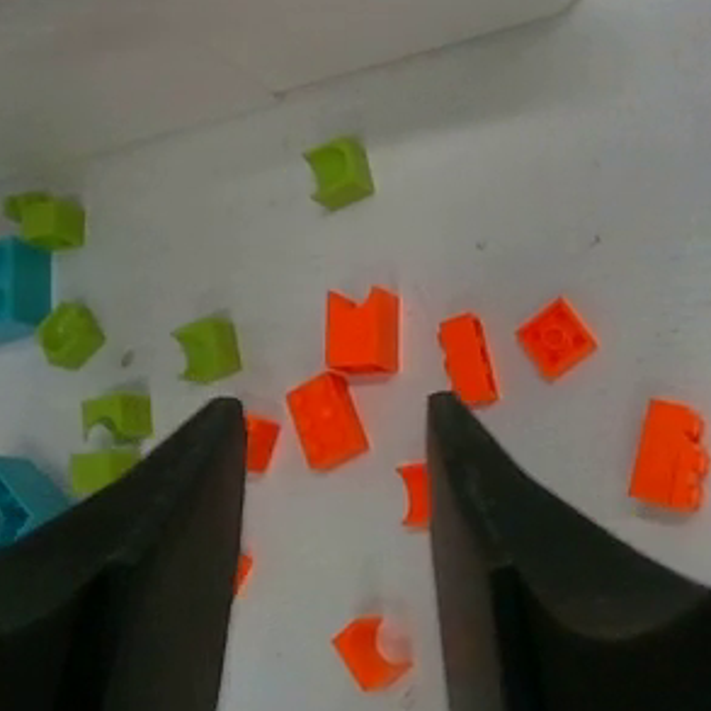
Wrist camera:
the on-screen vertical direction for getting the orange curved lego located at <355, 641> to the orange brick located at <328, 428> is up
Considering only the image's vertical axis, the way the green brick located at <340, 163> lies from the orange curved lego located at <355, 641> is up.
